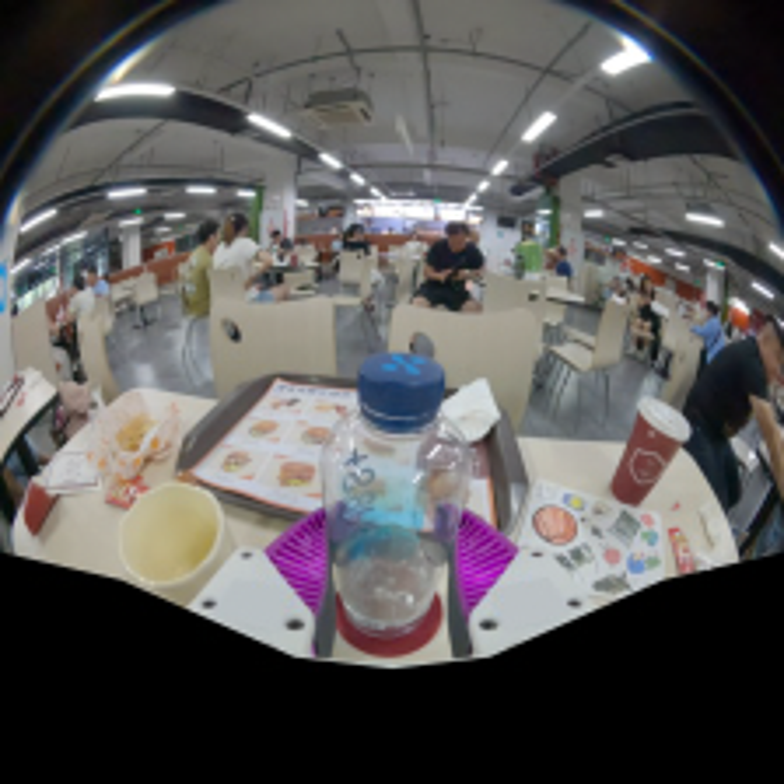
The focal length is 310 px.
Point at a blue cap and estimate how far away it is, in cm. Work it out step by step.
Position in the image: (397, 393)
Edge pixels: (362, 393), (442, 393)
Apparent size = 442 − 362 = 80 px
Physical size ≈ 2.4 cm
Distance from the camera = focal length × physical size ÷ apparent size = 310 × 2.4 ÷ 80 = 9.3 cm
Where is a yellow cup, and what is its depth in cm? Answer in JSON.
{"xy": [176, 537], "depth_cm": 18.1}
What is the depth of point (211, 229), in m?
1.965
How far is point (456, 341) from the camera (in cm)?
63.2
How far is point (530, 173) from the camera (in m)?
4.968
